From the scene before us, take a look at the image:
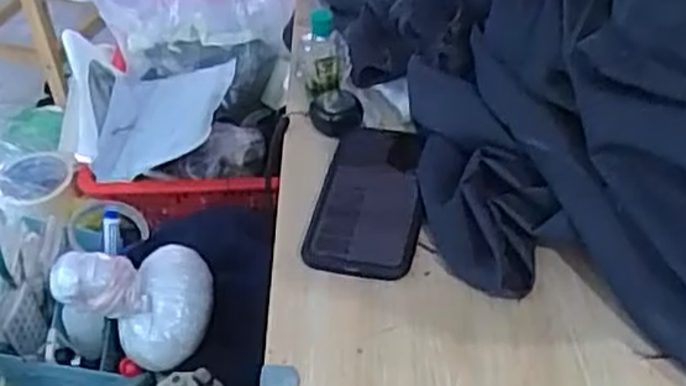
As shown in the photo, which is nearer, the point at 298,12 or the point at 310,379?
the point at 310,379

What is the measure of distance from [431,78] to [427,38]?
0.033 m

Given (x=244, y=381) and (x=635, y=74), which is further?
(x=244, y=381)

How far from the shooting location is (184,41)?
1.143 m

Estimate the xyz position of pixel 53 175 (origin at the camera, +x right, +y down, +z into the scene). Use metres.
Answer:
(-0.367, -0.022, 1.028)

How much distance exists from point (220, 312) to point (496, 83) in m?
0.382

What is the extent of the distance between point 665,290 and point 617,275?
3.1cm

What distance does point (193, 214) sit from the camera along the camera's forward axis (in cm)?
96.3

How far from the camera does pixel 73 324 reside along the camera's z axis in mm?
810

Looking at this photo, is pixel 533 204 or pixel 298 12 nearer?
pixel 533 204

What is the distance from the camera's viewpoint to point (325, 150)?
0.660 metres

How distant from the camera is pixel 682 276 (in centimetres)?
52.3

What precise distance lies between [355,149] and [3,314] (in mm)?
422

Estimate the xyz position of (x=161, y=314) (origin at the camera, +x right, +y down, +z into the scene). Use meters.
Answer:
(-0.175, 0.117, 0.772)

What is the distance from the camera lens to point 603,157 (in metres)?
0.548

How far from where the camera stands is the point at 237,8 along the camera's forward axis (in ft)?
3.905

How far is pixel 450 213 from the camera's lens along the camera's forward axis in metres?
0.579

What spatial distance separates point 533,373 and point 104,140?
0.696m

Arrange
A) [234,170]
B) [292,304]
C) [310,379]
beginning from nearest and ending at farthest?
[310,379] < [292,304] < [234,170]

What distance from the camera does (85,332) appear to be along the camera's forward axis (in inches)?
32.18

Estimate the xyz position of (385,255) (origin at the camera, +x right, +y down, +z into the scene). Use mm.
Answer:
(29, 44, 568)

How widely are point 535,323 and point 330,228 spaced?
157 millimetres

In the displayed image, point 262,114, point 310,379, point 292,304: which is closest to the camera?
point 310,379
